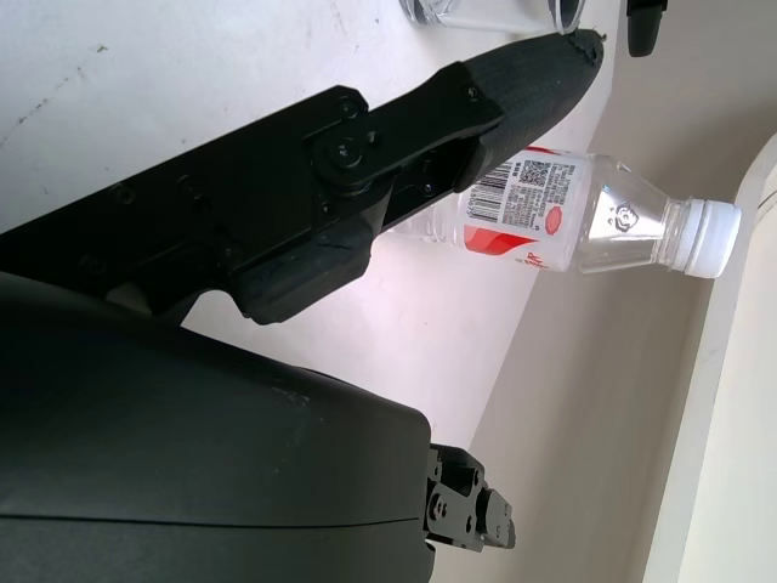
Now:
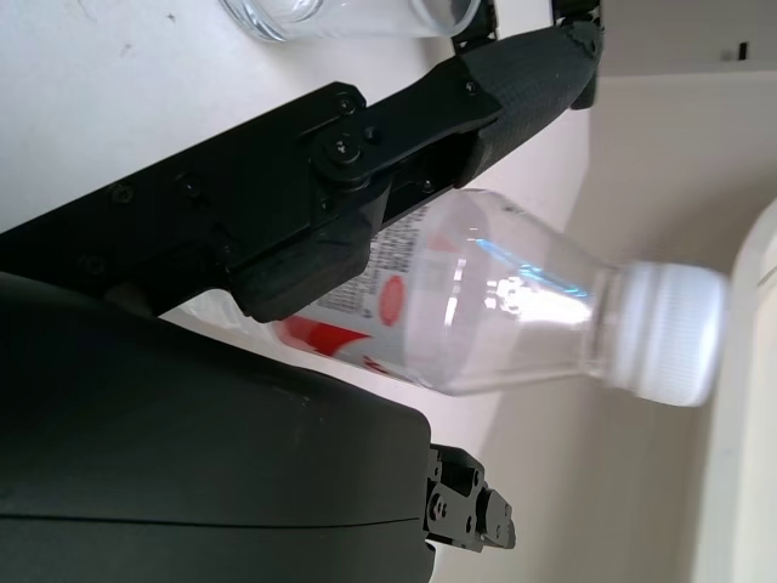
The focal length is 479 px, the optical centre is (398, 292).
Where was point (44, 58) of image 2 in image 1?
[322, 62]
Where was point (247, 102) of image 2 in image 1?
[405, 74]
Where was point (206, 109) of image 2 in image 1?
[386, 82]
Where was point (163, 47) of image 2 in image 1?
[371, 42]
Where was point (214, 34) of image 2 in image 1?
[395, 27]
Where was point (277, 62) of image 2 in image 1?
[423, 40]
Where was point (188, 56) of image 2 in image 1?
[382, 46]
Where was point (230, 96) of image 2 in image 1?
[398, 71]
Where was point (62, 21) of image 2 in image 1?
[332, 36]
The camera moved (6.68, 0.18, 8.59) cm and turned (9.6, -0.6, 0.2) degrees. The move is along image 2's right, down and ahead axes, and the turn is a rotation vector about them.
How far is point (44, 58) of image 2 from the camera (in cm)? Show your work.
In image 1: (322, 62)
Lens distortion: small
With the camera's turn undone = (322, 62) rotated by (-9.6, 0.6, -0.2) degrees = (331, 155)
Disparity in x = 331 - 44 = 287 px
Pixels from centre = 331 - 398 = -67 px
Depth = (focal length · move right - pixels from centre · move ahead) / disparity = (479 · 6.68 - (-67) · 8.59) / 287 = (3199.72 - (-575.53)) / 287 = 3775.25 / 287 = 13.2 cm
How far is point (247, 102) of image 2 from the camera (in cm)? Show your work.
In image 1: (405, 74)
Lens distortion: small
With the camera's turn undone = (405, 74) rotated by (-9.6, 0.6, -0.2) degrees = (409, 165)
Disparity in x = 409 - 247 = 162 px
Pixels from centre = 409 - 398 = 11 px
Depth = (focal length · move right - pixels from centre · move ahead) / disparity = (479 · 6.68 - 11 · 8.59) / 162 = (3199.72 - 94.49) / 162 = 3105.23 / 162 = 19.2 cm
